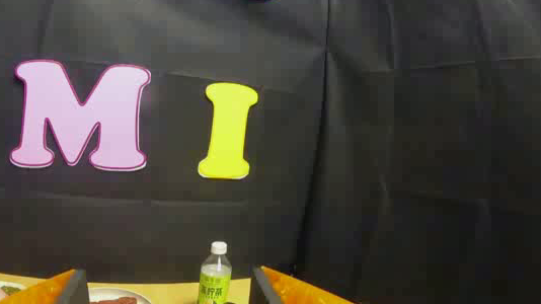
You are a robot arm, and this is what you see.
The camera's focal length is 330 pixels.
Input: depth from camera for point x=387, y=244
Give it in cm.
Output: About 89.6cm from the camera.
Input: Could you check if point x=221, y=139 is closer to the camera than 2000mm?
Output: Yes.
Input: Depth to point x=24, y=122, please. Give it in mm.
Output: About 627mm.
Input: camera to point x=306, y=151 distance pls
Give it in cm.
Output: 106.1cm.
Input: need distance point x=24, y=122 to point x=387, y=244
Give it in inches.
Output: Around 41.0in.
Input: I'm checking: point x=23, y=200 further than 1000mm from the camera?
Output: No.
